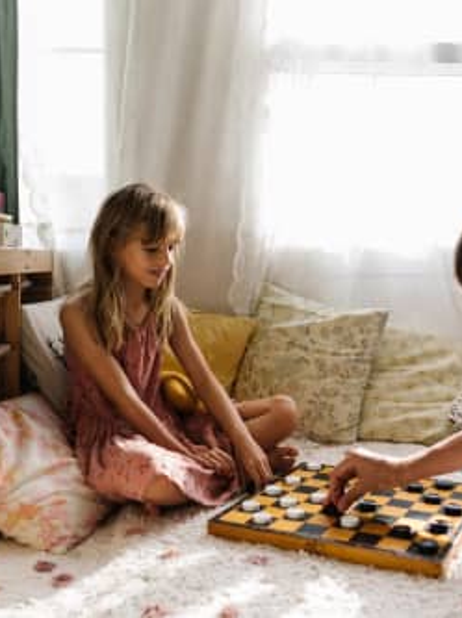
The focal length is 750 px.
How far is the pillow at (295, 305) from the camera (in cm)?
234.8
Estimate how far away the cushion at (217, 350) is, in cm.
224.4
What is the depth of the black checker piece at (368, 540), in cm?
130.8
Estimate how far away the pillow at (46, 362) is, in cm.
185.2
